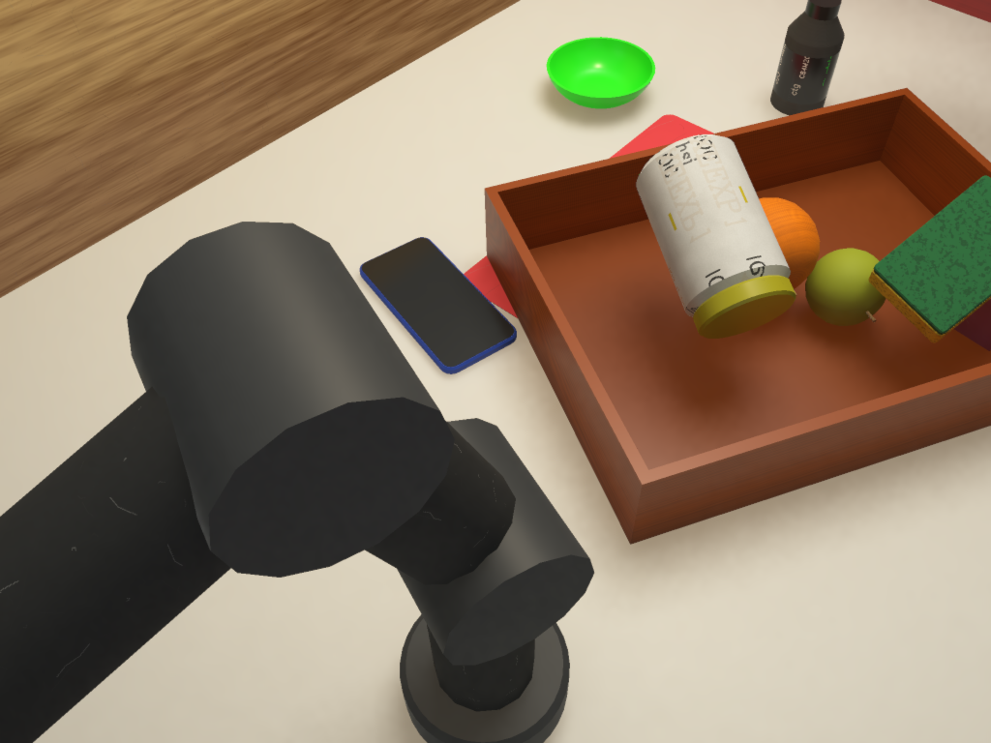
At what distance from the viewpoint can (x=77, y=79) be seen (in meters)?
0.857

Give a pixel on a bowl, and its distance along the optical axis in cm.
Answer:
[600, 72], 96.4 cm

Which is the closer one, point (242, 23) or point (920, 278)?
point (920, 278)

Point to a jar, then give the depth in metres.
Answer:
(715, 236), 0.620 metres

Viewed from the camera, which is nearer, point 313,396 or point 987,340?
point 313,396

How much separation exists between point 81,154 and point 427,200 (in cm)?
35.4

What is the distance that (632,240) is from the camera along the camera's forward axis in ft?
2.627

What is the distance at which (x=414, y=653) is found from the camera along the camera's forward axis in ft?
1.750

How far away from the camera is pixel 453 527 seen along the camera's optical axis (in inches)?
13.42

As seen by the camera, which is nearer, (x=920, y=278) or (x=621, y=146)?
(x=920, y=278)

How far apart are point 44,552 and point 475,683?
27.7cm

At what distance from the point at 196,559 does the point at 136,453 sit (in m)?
0.035

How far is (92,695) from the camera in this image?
55.6 cm

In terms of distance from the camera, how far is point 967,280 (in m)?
0.642

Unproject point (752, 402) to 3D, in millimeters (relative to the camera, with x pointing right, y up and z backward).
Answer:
(193, -24, -685)

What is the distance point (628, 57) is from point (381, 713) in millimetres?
704

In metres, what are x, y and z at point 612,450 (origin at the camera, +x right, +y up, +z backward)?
(0.076, -0.052, -0.597)

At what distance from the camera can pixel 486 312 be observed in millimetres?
742

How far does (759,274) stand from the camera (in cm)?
61.3
